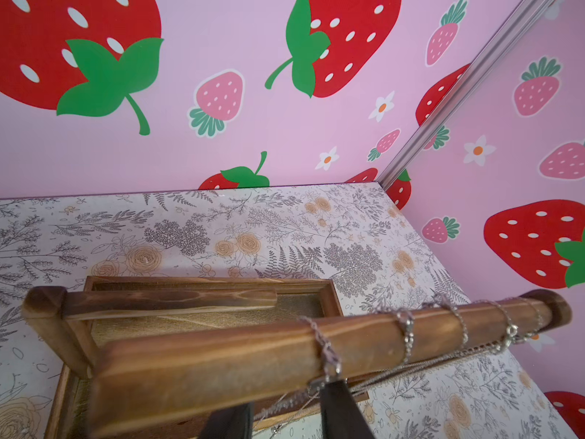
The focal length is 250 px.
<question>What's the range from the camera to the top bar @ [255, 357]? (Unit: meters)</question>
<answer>It's about 0.061 meters away.</answer>
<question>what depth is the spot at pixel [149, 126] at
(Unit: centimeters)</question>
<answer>Looks like 32.5 centimeters.</answer>
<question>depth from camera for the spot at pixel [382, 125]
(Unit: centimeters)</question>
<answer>It's roughly 55.7 centimeters from the lens.</answer>
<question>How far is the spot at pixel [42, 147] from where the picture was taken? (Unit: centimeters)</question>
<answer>It's roughly 28.4 centimeters from the lens.</answer>
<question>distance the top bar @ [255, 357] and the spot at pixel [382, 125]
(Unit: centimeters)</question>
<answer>About 58.6 centimeters.</answer>
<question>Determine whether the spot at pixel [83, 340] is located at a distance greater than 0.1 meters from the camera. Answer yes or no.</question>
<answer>yes</answer>
